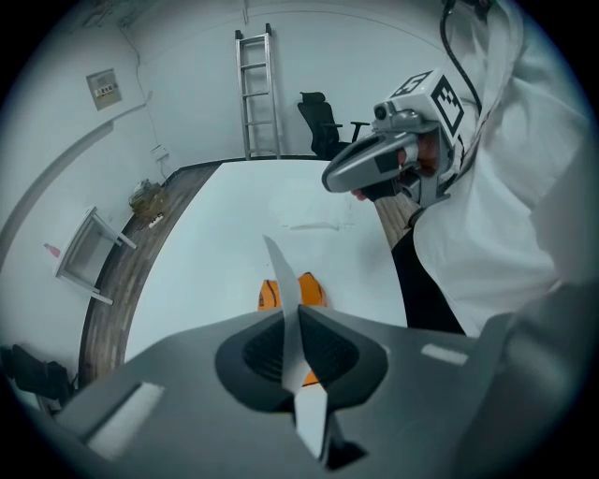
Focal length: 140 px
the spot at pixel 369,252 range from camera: 300 millimeters
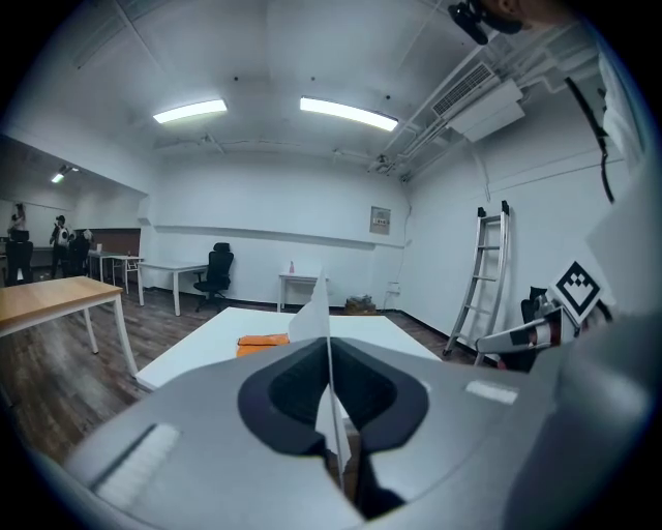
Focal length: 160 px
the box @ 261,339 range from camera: 378 millimeters
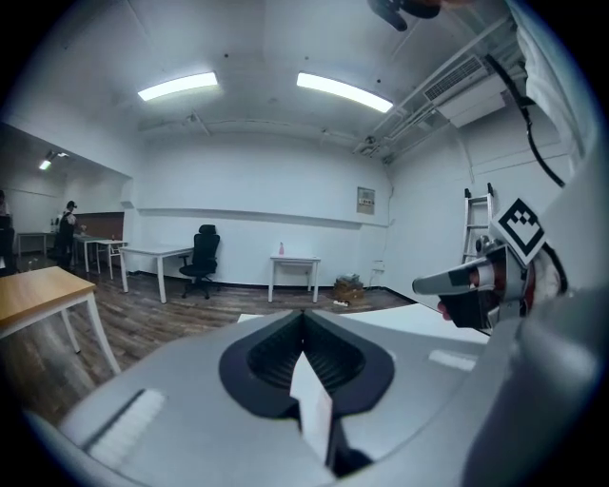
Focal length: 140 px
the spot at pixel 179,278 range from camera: 2050 millimeters
